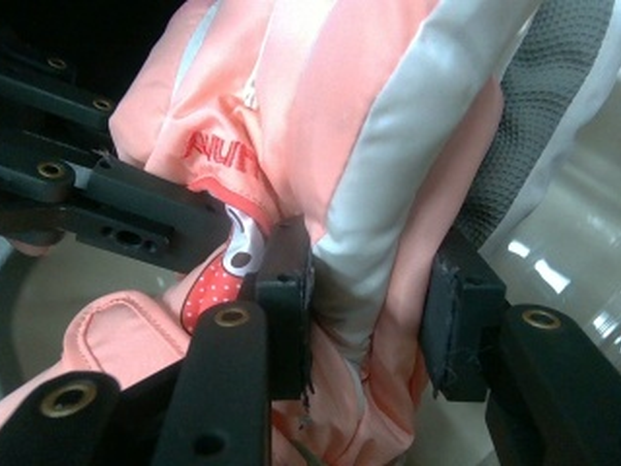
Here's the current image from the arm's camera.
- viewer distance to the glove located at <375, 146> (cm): 9
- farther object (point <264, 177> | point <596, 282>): point <596, 282>
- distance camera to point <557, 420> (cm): 5
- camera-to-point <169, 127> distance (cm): 10
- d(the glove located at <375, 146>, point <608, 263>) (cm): 15
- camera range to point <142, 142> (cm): 11
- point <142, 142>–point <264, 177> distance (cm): 3
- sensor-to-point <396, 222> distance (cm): 10
